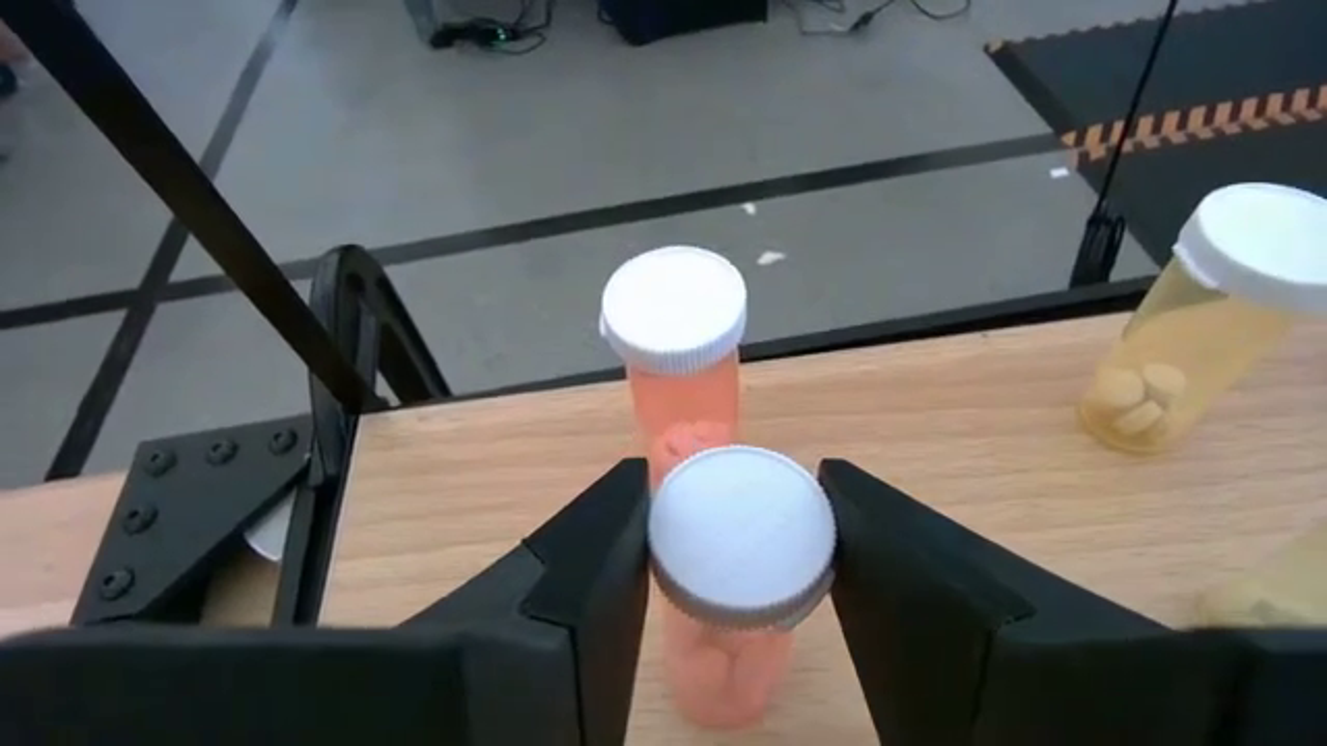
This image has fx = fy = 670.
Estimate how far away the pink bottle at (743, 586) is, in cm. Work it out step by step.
True size ≈ 2.3 cm
Edge pixels: (660, 586), (828, 586)
Size in pixels = 828 − 660 = 168 px
Depth = focal length × true size / size in pixels = 670 × 2.3 / 168 = 9.2 cm
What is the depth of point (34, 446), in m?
1.369
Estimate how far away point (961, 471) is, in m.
0.158
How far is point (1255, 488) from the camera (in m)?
0.150
